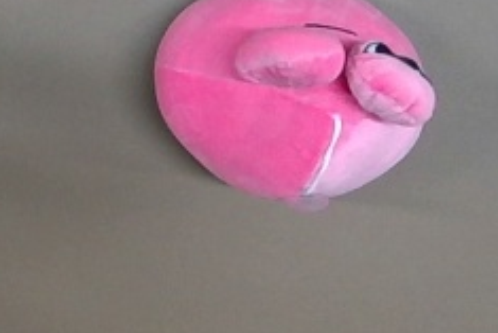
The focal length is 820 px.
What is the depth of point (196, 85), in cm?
54.1
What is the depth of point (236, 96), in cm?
51.9
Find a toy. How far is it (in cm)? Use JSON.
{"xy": [287, 85], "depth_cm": 47.8}
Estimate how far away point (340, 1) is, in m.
0.547
